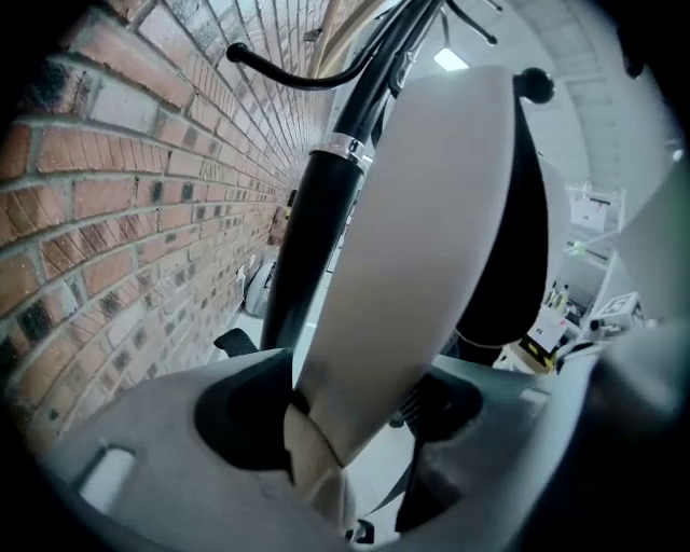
quick check: the spot at (292, 146) or the pole @ (314, 249) closer to cam?
pole @ (314, 249)
The spot at (262, 281) nearer to the lens than the spot at (347, 136)? (yes/no)
No
How far is the spot at (336, 297) to the pole @ (314, 249) (cm)? Number only.
7.8
Need depth of the spot at (336, 297) from the camera. I need it in cm. Number only.
6.6
